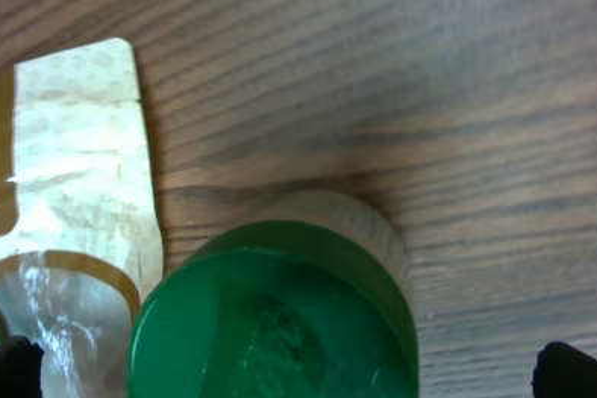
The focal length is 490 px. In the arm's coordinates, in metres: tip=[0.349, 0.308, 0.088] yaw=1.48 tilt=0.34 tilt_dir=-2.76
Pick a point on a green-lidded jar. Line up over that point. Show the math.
Green-lidded jar: at (271, 347)
Spot straight below the gripper: (305, 346)
Offset right in the image ~ -0.007 m
Offset up in the image ~ -0.001 m
Image right, in the arm's axes = (cos(yaw), sin(yaw)) = (cos(1.48), sin(1.48)) = (0.091, 0.996)
Image up, in the arm's axes = (-sin(yaw), cos(yaw)) = (-0.996, 0.091)
Move = offset right * image right + offset up * image up = -0.007 * (0.091, 0.996) + (-0.001) * (-0.996, 0.091) = (0.000, -0.007) m
New position = tip + move = (0.349, 0.308) + (0.000, -0.007) = (0.349, 0.301) m
Distance to move = sqrt(0.000**2 + (-0.007)**2) = 0.007 m
Already lined up (within 0.02 m)? 0.007 < 0.02, so yes
